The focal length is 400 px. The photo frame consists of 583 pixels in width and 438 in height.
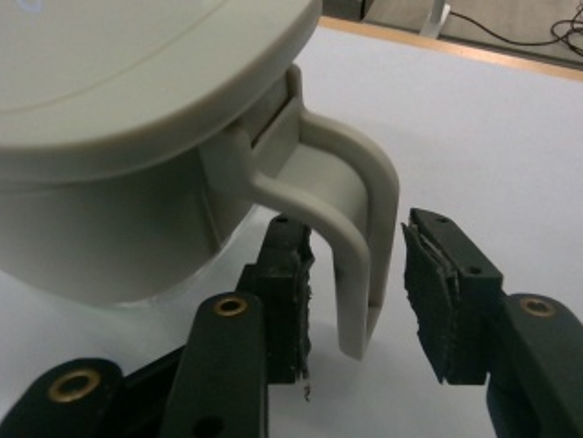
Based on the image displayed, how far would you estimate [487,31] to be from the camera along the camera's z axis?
4.679ft

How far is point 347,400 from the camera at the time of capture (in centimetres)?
13.4

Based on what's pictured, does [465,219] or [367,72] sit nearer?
[465,219]

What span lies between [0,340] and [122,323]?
0.04m

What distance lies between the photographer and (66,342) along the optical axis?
0.15 m

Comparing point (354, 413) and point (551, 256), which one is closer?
point (354, 413)

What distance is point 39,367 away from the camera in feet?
0.48

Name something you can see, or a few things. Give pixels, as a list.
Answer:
- cup [110,145]

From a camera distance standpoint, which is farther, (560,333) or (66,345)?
(66,345)

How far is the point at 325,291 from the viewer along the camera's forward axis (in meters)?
0.16

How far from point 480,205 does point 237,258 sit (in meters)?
0.11

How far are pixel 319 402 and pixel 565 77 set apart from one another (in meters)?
0.24

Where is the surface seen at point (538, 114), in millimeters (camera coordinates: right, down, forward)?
(141, -60, 214)

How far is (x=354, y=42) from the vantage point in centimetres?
26.1

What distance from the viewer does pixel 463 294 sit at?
0.07 m

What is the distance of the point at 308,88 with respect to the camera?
0.23 m

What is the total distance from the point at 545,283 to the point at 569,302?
0.01 meters

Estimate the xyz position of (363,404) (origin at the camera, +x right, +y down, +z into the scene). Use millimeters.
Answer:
(25, 63, 133)
